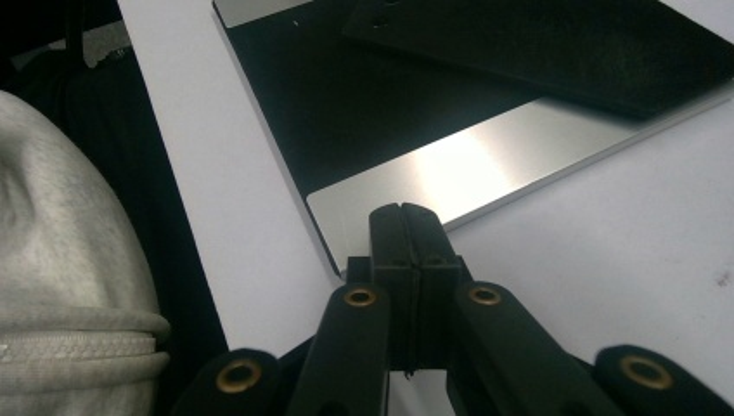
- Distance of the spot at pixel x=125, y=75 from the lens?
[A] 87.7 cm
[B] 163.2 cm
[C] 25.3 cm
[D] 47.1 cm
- C
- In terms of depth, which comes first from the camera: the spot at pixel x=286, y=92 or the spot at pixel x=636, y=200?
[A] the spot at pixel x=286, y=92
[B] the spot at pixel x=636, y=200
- B
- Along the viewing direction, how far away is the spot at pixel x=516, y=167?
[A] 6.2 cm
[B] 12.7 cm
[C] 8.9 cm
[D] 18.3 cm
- B
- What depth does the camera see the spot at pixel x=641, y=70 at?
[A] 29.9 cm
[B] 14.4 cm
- B
